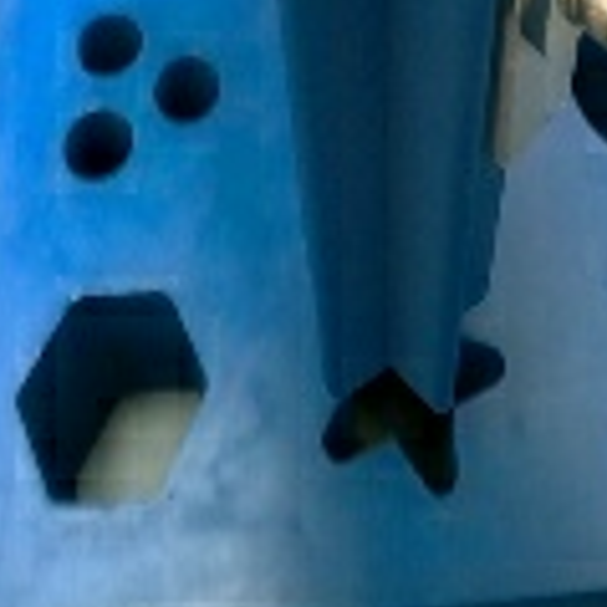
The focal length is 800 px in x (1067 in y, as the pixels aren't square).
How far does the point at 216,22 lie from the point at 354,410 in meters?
0.10

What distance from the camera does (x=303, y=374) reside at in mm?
195

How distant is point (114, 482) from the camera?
0.781ft

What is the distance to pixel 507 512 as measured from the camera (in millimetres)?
181

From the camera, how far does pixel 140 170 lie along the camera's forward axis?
21.7cm

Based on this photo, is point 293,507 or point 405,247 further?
point 293,507

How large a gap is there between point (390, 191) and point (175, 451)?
124 mm

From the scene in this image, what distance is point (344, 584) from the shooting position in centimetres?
17.9

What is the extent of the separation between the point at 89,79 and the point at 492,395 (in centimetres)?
12.9

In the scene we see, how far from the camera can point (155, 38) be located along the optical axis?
232 mm

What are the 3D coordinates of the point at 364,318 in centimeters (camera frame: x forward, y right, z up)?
(15.8, 1.2, -0.2)

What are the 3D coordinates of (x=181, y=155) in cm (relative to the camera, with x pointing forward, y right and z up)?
(21.8, -3.2, 3.0)

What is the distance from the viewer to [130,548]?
184 mm

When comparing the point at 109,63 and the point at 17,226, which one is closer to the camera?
the point at 17,226

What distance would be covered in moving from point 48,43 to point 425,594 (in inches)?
6.07

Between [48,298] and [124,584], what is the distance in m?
0.06

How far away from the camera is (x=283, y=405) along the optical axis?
0.632ft

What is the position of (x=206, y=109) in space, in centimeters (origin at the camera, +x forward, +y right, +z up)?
(24.1, -2.9, 4.4)

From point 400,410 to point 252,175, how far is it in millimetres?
61

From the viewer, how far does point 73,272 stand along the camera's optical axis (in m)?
0.21

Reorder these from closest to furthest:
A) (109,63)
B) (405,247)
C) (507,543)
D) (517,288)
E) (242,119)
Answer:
(405,247), (507,543), (517,288), (242,119), (109,63)

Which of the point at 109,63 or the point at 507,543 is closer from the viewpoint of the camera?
the point at 507,543

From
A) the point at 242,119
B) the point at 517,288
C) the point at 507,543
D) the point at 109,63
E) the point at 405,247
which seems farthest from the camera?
the point at 109,63
